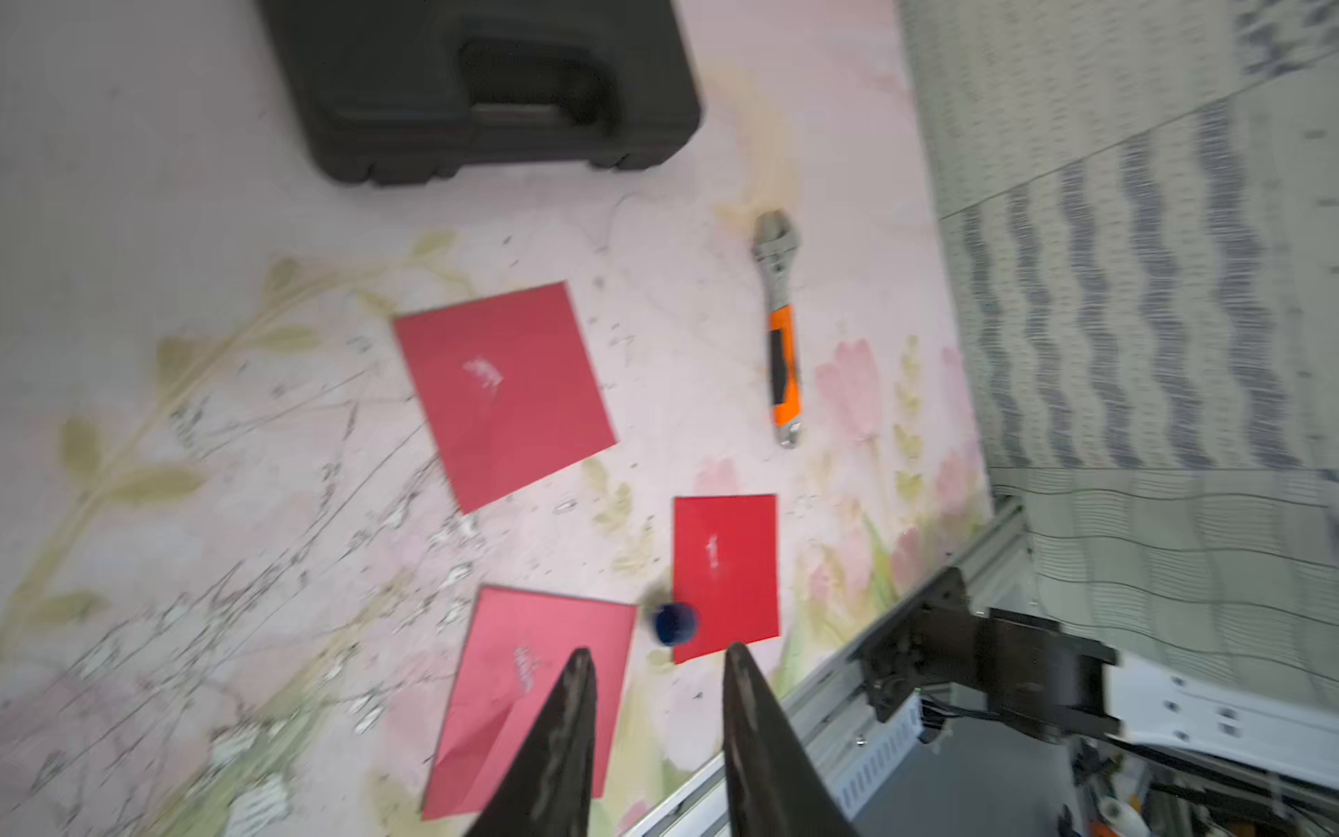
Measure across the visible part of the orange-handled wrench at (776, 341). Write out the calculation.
True span ≈ 19.8 cm
Opposite edges: (774, 211), (779, 442)
Span in pixels = √((779 − 774)² + (442 − 211)²) = 231 px
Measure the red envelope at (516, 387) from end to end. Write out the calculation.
True span ≈ 10.5 cm
Opposite edges: (427, 418), (589, 363)
Span in pixels = √((589 − 427)² + (418 − 363)²) = 171 px
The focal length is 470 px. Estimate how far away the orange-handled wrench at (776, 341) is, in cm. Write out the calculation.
Distance from the camera = focal length × true span ÷ span in pixels = 470 × 19.8 ÷ 231 = 40.3 cm
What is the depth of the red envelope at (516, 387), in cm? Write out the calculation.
Distance from the camera = focal length × true span ÷ span in pixels = 470 × 10.5 ÷ 171 = 28.9 cm
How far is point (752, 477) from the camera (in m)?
0.396
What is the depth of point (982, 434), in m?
0.704
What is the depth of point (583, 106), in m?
0.298
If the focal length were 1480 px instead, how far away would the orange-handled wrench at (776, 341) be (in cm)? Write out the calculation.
Distance from the camera = focal length × true span ÷ span in pixels = 1480 × 19.8 ÷ 231 = 126.9 cm
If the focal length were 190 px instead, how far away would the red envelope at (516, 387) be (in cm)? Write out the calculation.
Distance from the camera = focal length × true span ÷ span in pixels = 190 × 10.5 ÷ 171 = 11.7 cm
